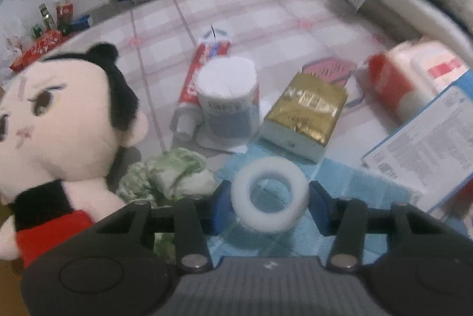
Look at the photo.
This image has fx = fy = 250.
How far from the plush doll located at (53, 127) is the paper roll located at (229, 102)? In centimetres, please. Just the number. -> 12.7
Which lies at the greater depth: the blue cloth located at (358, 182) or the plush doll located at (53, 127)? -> blue cloth
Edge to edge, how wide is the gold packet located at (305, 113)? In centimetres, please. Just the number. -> 5.2
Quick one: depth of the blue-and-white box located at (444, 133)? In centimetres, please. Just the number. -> 17.4
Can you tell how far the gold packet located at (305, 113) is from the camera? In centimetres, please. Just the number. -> 20.0
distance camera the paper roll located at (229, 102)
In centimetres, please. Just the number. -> 18.4
